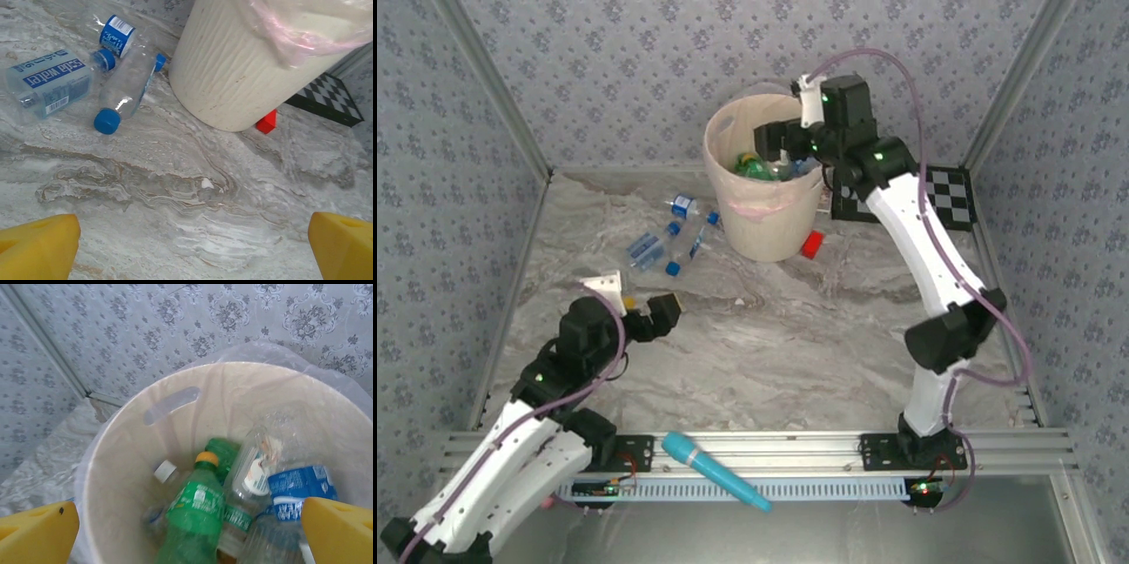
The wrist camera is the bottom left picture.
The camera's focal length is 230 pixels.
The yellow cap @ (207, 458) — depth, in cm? It's roughly 30.0 centimeters from the lens.
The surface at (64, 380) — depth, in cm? It's roughly 74.5 centimeters from the lens.
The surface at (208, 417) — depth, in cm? It's roughly 34.6 centimeters from the lens.
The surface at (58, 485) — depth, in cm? It's roughly 56.7 centimeters from the lens.
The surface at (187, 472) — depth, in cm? It's roughly 33.5 centimeters from the lens.
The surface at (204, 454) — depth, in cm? It's roughly 30.6 centimeters from the lens.
